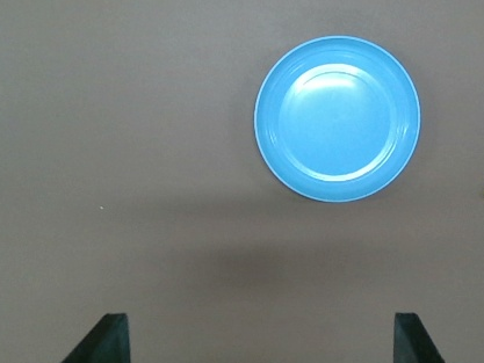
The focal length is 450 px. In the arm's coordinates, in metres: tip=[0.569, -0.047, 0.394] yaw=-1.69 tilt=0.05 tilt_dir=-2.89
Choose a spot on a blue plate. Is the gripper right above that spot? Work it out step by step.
Blue plate: at (338, 102)
Spot straight below the gripper: (277, 162)
Offset right in the picture ≈ 0.075 m
Offset up in the picture ≈ 0.070 m
Picture right, in the arm's axes = (cos(yaw), sin(yaw)) = (cos(-1.69), sin(-1.69)) = (-0.119, -0.993)
Picture up, in the arm's axes = (-sin(yaw), cos(yaw)) = (0.993, -0.119)
Move = offset right × picture right + offset up × picture up = 0.075 × (-0.119, -0.993) + 0.070 × (0.993, -0.119) = (0.061, -0.083) m
Target = tip + move = (0.569, -0.047) + (0.061, -0.083) = (0.630, -0.130) m
Length of the move = √(0.061² + (-0.083)²) = 0.103 m
Lined up (within 0.02 m)? 0.103 ≥ 0.02, so no
